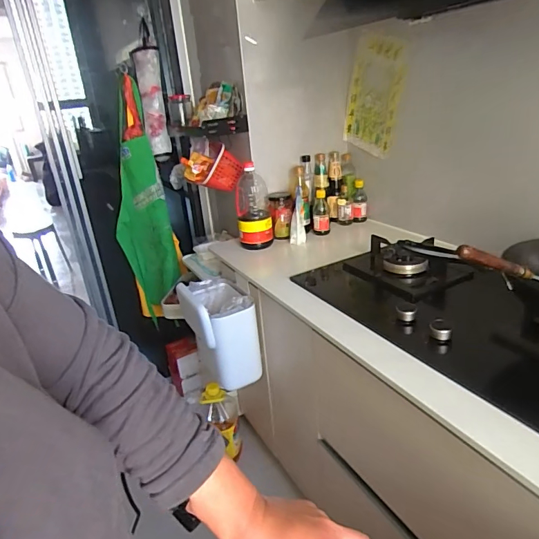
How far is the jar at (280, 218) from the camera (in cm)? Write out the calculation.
Opposite edges: (279, 192), (282, 239)
Physical span ≈ 16.9 cm
Span in pixels = √((282 − 279)² + (239 − 192)²) = 47 px
Focal length ≈ 420 px
Depth = focal length × physical span ÷ span in pixels = 420 × 16.9 ÷ 47 = 151.0 cm
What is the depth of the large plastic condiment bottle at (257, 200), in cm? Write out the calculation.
Opposite edges: (247, 161), (258, 249)
Physical span ≈ 29.6 cm
Span in pixels = √((258 − 247)² + (249 − 161)²) = 89 px
Depth = focal length × physical span ÷ span in pixels = 420 × 29.6 ÷ 89 = 139.7 cm
